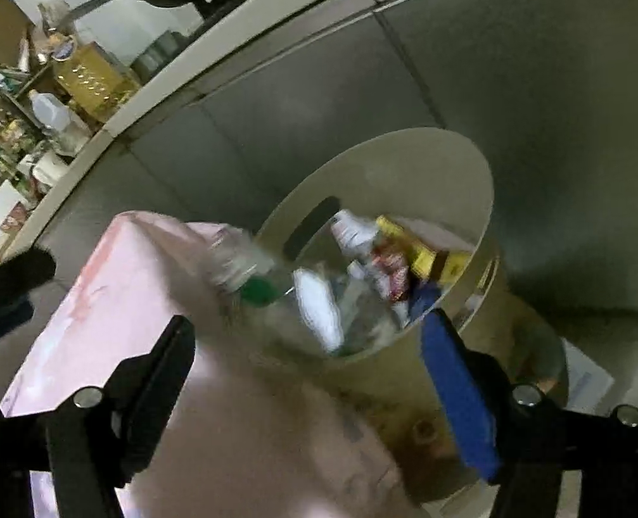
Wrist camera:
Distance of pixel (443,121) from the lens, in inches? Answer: 16.2 in
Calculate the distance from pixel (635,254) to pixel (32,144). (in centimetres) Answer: 149.7 cm
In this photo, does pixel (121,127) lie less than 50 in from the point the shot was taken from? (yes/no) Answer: yes
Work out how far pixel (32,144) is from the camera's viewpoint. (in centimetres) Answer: 94.2 cm
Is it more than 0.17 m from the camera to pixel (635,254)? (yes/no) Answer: yes
